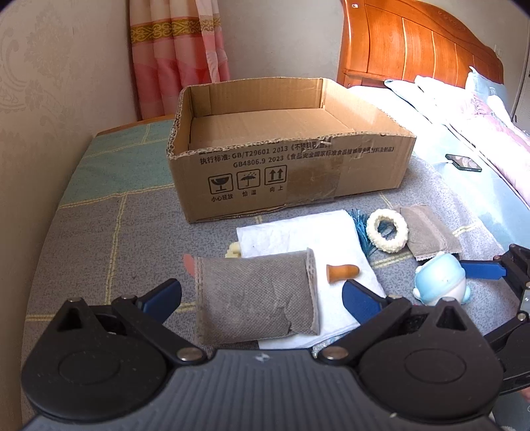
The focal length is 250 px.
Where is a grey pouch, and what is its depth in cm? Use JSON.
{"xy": [264, 297], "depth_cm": 15.4}
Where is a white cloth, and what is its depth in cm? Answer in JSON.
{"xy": [330, 234], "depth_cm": 19.4}
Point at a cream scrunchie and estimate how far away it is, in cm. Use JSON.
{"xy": [391, 246], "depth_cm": 20.0}
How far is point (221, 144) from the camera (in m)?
0.298
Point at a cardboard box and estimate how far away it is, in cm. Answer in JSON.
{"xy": [264, 144], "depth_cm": 18.6}
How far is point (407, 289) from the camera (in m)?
0.183
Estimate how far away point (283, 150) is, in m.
0.196
